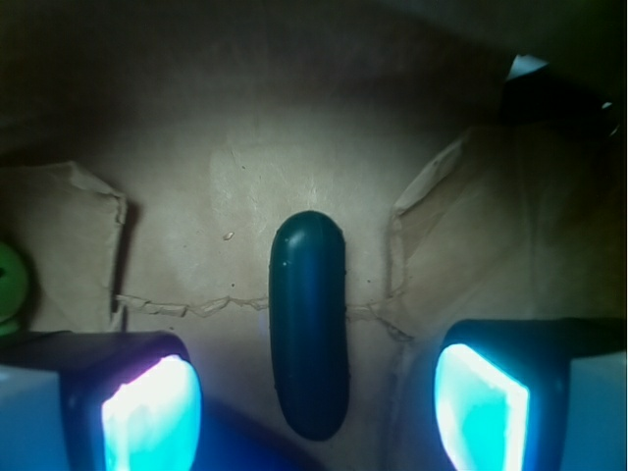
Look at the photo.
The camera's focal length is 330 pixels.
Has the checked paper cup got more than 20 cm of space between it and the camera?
The camera can't see the checked paper cup from here.

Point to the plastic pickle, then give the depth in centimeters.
(x=308, y=324), 10.1 cm

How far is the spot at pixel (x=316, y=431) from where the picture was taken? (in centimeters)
about 9.9 cm

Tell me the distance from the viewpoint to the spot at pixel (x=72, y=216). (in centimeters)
about 12.1 cm

